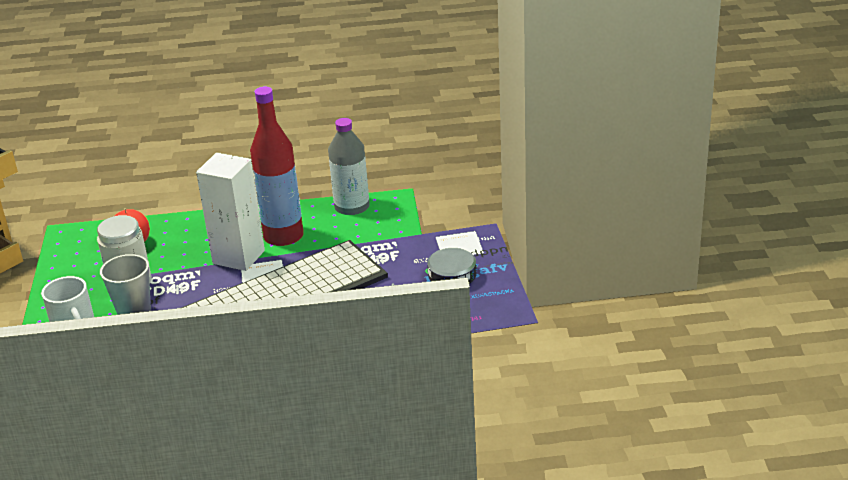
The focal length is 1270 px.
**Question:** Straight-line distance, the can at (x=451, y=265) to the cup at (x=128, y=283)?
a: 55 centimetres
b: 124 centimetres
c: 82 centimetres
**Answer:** a

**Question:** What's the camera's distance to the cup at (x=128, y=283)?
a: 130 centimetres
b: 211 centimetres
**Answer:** b

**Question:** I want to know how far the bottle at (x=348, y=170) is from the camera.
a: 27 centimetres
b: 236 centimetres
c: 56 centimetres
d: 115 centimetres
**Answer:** b

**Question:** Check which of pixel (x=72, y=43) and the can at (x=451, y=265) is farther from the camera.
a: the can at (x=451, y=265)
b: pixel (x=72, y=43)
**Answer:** b

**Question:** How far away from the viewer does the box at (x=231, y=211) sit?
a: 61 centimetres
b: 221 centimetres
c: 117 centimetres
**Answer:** b

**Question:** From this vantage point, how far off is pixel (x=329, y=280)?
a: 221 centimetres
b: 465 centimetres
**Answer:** a

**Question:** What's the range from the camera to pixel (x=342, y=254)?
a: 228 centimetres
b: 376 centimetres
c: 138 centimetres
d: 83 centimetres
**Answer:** a

